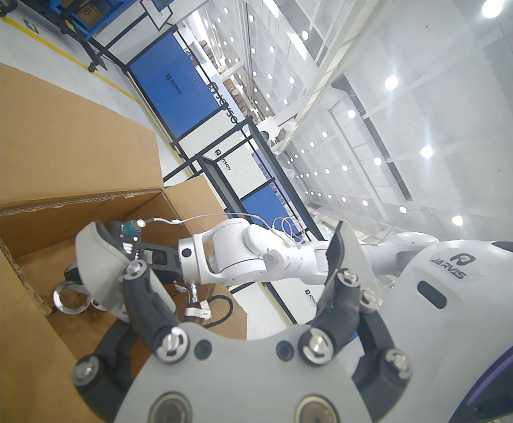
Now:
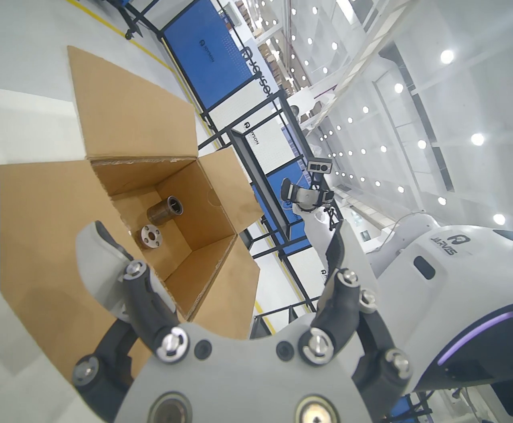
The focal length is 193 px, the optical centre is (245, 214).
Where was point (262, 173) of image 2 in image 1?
[237, 198]
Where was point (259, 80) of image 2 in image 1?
[226, 111]
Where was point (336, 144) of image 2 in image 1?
[302, 166]
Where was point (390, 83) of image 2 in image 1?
[343, 109]
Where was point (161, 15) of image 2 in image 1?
[126, 50]
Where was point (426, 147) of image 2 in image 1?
[382, 163]
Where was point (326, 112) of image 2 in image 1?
[290, 138]
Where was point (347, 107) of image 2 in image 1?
[308, 132]
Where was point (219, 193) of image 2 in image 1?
[191, 229]
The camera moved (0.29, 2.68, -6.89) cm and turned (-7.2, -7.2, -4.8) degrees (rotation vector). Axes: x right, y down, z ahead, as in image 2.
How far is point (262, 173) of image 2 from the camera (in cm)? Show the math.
In image 1: (237, 198)
Lens distortion: small
Corrected for the turn = (237, 198) rotated by (7.2, 7.2, 4.8) degrees = (264, 173)
Shift in x = 264 - 262 = 2 px, too small to triangulate
Depth ≈ 144.9 cm
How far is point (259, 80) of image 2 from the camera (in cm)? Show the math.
In image 1: (226, 111)
Lens distortion: small
Corrected for the turn = (226, 111) rotated by (7.2, 7.2, 4.8) degrees = (260, 77)
Shift in y = 77 - 80 = -3 px, too small to triangulate
Depth ≈ 286.2 cm
